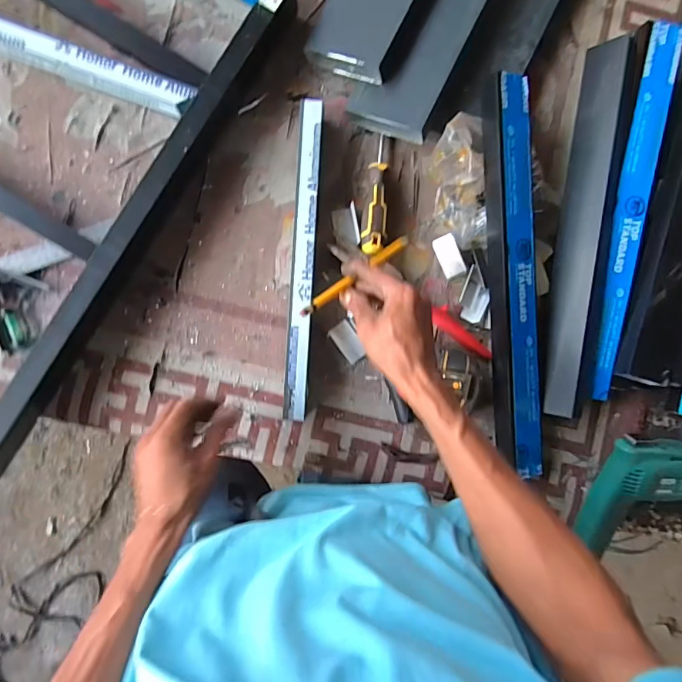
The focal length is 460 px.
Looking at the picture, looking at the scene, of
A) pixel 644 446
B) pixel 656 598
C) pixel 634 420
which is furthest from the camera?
pixel 656 598

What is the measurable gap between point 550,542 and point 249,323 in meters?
0.376

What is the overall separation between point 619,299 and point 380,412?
12.49 inches

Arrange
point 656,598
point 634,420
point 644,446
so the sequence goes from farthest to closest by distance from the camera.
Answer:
point 656,598
point 634,420
point 644,446

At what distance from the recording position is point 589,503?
539mm

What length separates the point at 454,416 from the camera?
15.06 inches

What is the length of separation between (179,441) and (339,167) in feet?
1.202

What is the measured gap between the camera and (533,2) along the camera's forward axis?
0.557 m

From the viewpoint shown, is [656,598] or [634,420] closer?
[634,420]

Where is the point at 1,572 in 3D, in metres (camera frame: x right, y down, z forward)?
(-0.880, 0.600, 1.191)

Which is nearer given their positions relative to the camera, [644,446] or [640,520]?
[644,446]

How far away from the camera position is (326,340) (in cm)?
55.1

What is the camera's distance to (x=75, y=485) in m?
1.229

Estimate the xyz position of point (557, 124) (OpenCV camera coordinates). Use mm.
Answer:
(276, -276, 585)

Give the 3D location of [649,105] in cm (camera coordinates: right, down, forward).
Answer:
(36.9, -28.2, 55.0)

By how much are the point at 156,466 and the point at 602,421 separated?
20.48 inches

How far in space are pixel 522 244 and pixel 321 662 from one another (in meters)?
0.449

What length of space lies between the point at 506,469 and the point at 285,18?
56.2 centimetres

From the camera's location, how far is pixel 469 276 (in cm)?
55.5

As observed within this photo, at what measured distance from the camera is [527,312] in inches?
20.78

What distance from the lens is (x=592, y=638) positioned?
308 millimetres

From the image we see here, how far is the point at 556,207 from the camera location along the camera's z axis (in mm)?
566
